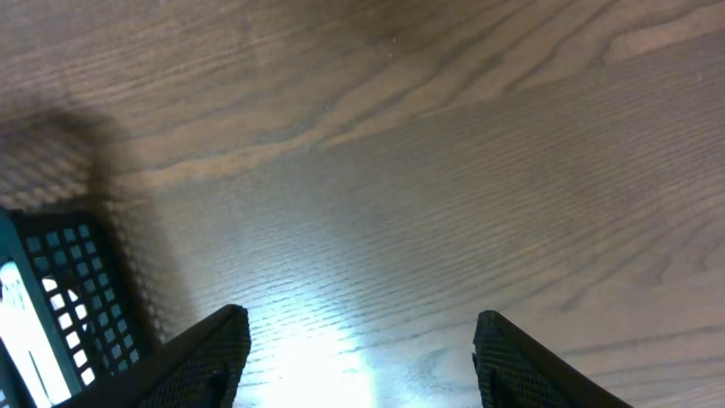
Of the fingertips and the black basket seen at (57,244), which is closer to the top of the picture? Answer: the black basket seen at (57,244)
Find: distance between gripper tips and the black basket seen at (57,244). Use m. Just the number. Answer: 0.230
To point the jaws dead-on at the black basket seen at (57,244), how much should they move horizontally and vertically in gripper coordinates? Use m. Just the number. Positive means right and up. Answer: -0.189, -0.047
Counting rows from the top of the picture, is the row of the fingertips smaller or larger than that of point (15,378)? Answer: smaller
